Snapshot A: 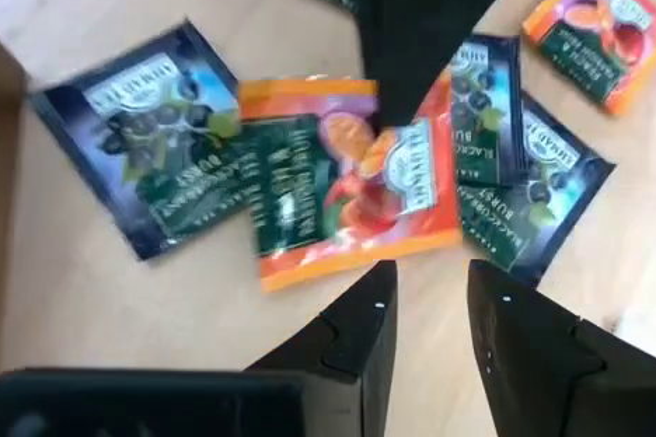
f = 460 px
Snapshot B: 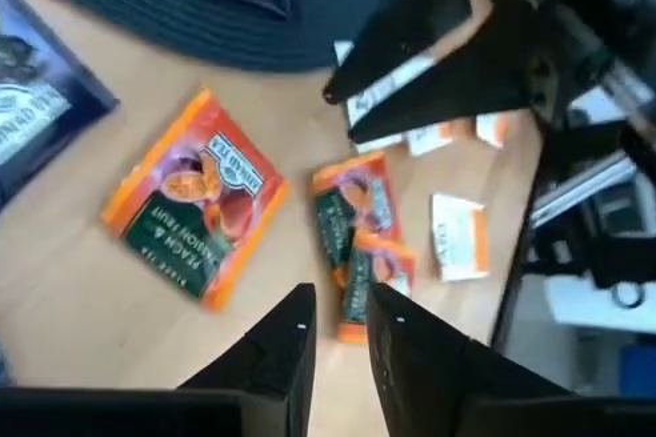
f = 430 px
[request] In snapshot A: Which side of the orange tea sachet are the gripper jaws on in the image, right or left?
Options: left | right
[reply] left
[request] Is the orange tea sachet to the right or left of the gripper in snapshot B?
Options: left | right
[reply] left
